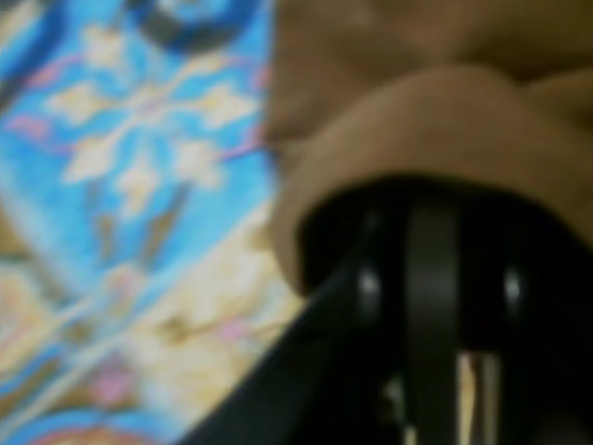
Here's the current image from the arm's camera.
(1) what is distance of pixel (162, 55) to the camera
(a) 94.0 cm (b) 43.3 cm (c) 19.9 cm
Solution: c
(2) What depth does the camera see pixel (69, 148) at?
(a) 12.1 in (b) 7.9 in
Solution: b
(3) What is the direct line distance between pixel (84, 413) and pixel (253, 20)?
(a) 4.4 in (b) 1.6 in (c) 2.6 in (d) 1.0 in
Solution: a
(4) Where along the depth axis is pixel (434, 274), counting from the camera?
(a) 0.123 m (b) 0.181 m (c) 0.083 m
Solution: c
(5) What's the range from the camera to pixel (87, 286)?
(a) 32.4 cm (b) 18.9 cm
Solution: b
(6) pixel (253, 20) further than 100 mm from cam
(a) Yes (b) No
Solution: a
